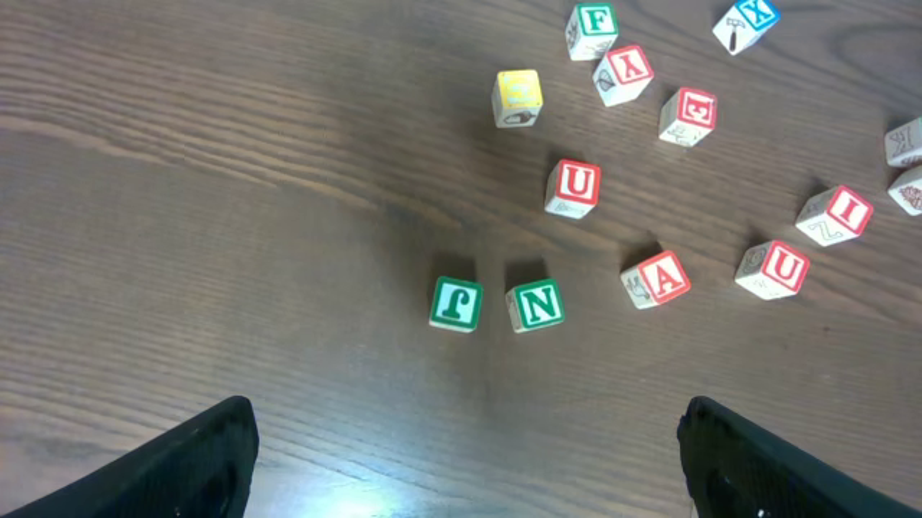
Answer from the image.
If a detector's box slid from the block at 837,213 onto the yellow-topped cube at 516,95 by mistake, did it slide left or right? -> Left
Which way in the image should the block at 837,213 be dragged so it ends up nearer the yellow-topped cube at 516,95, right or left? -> Left
